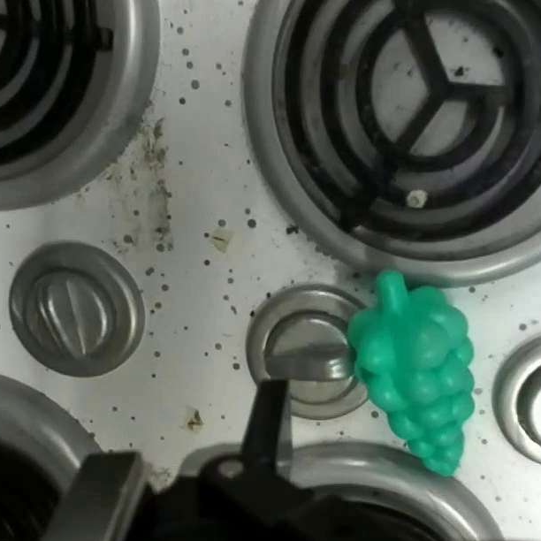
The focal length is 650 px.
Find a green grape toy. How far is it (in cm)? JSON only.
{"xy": [408, 334], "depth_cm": 21.1}
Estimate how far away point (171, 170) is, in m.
0.240
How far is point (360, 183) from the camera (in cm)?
22.5
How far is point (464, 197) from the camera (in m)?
0.222
